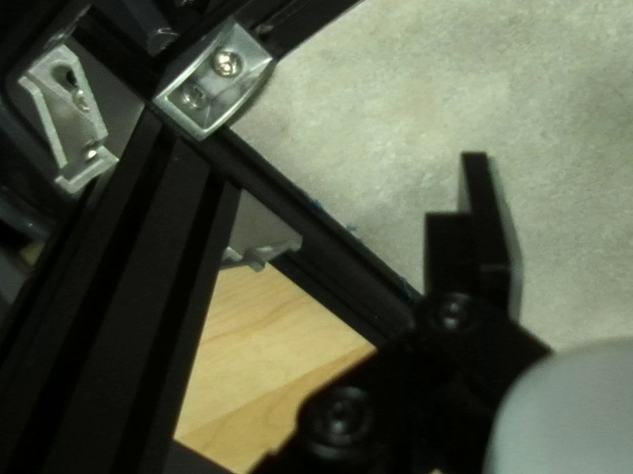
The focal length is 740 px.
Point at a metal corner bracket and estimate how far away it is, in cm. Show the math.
Location: (215, 79)
Opposite edges: (173, 120), (254, 38)
Size in the image = √((254 - 173)² + (120 - 38)²) = 115 px
Real size ≈ 3.5 cm
Depth = focal length · real size / size in the image = 740 · 3.5 / 115 = 22.5 cm
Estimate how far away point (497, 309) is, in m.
0.110
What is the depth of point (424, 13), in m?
0.222
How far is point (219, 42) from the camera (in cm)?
22.4
